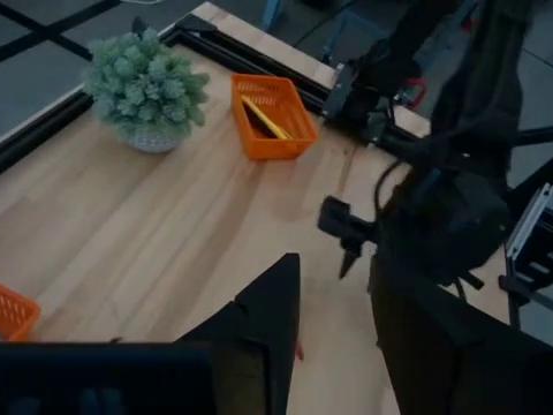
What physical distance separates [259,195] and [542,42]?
498.9cm

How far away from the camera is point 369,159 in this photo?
2.297 ft

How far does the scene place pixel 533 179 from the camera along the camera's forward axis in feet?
2.204

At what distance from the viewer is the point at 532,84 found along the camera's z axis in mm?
3477

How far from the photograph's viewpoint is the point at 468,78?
0.341 metres

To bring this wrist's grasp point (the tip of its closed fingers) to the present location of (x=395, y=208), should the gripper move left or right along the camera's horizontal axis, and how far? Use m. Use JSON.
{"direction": "right", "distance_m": 0.111}

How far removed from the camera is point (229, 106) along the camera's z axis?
66.7cm

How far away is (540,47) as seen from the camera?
3.920 meters

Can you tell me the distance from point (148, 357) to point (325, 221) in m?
0.397

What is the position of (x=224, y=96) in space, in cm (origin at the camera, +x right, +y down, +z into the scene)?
(-9.2, -19.9, 67.8)

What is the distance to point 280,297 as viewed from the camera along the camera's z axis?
0.077m

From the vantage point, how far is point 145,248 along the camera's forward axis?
1.526 ft

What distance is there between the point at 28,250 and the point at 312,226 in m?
0.353

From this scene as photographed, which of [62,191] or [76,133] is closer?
[62,191]

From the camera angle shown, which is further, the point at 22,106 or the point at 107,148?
the point at 22,106

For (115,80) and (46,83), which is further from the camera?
(46,83)

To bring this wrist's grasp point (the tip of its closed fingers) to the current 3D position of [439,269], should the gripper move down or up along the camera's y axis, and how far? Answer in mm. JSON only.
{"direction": "down", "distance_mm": 39}

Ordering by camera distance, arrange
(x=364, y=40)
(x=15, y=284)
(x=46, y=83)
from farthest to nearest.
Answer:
(x=364, y=40) > (x=46, y=83) > (x=15, y=284)

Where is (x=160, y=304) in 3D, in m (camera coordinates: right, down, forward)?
(-0.129, 0.110, 0.430)

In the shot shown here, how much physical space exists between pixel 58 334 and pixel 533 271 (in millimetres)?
874

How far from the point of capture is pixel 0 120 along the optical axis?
151.0cm

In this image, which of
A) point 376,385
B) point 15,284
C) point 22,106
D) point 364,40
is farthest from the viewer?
point 364,40

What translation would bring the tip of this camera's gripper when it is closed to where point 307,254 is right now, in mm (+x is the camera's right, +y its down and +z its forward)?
(25, 46, 422)

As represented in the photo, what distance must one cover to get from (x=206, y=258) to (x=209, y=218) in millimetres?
62

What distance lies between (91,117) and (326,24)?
274.3cm

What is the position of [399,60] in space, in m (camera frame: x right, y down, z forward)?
(0.197, -0.235, 0.584)

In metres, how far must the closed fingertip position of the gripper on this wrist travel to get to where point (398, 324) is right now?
0.029
